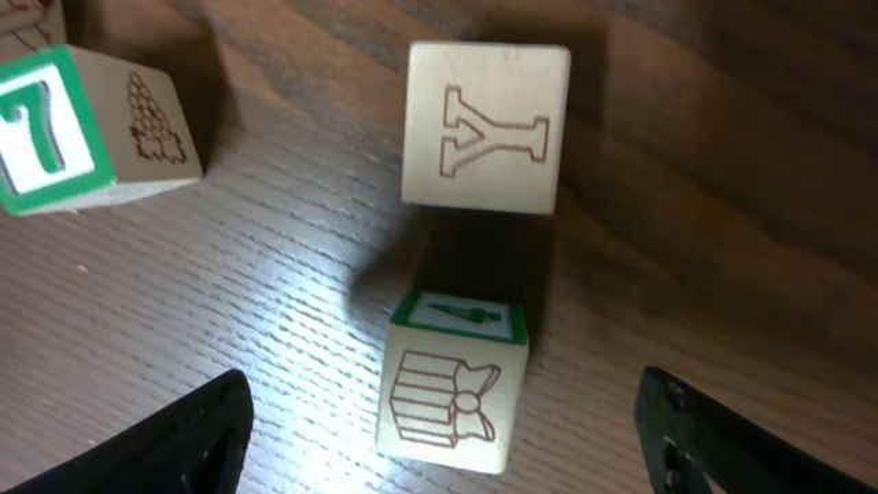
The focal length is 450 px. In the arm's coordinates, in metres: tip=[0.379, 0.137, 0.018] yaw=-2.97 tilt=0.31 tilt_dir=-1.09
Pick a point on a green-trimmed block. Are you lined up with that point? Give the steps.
Green-trimmed block: pixel (96, 139)
Spot straight below the gripper: (434, 405)
Offset right in the picture ≈ -0.071 m
Offset up in the picture ≈ 0.057 m
Picture right, in the arm's axes = (cos(yaw), sin(yaw)) = (cos(-2.97), sin(-2.97)) = (-0.985, -0.171)
Picture up, in the arm's axes = (-sin(yaw), cos(yaw)) = (0.171, -0.985)
Move = offset right * picture right + offset up * picture up = -0.071 * (-0.985, -0.171) + 0.057 * (0.171, -0.985) = (0.080, -0.044) m
New position = tip + move = (0.379, 0.137) + (0.080, -0.044) = (0.459, 0.093) m
Distance to move = sqrt(0.080^2 + (-0.044)^2) = 0.091 m
Lined up (within 0.02 m)? 0.091 >= 0.02, so no
